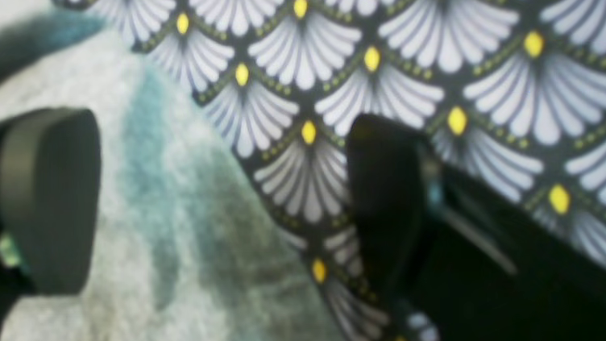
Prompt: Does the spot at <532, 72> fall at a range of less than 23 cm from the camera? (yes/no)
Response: yes

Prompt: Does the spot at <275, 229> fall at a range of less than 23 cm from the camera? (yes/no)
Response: yes

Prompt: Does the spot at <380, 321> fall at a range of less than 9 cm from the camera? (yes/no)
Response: no

